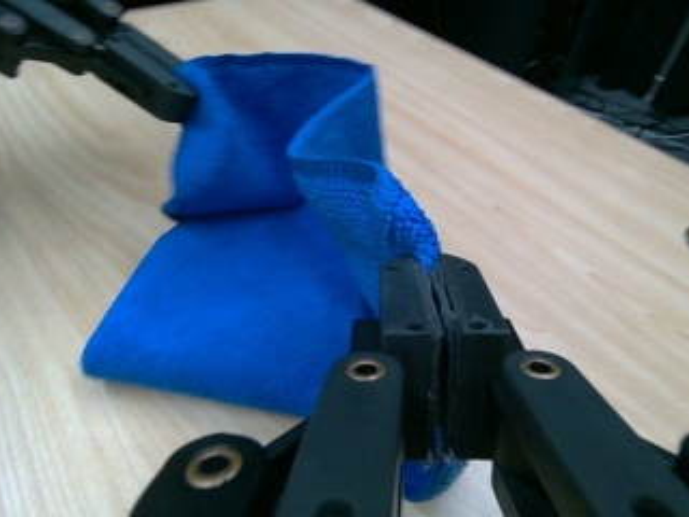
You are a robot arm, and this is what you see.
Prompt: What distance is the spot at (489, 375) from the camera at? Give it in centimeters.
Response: 7.5 cm

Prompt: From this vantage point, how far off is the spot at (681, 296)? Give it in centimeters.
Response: 26.1 cm

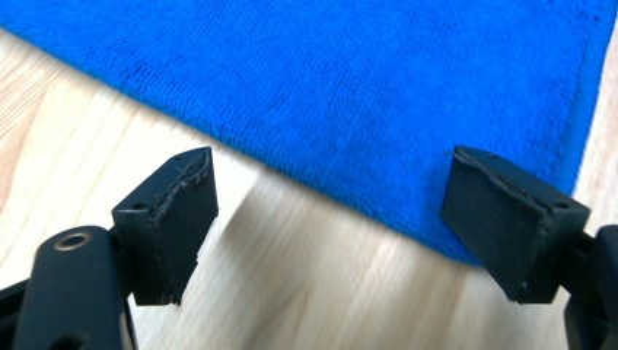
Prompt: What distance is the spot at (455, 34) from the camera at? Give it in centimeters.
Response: 12.6 cm

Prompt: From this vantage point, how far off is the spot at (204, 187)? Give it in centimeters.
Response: 8.9 cm

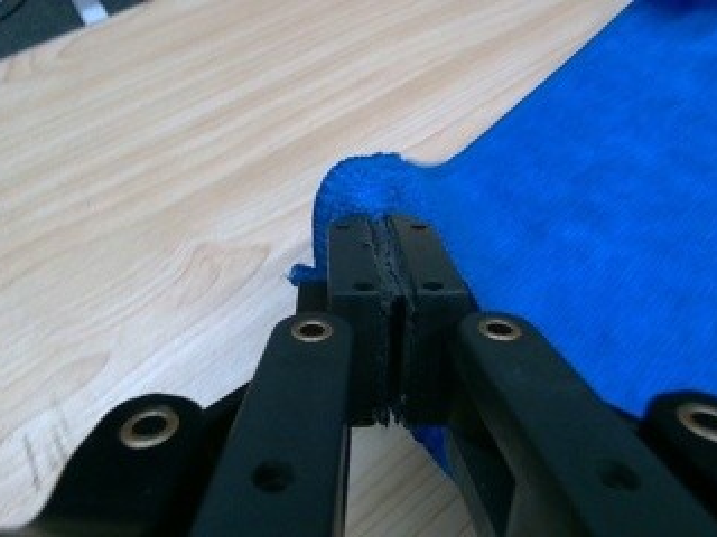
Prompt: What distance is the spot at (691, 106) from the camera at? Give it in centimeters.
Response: 21.7 cm

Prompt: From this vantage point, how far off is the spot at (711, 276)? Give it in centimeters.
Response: 17.3 cm

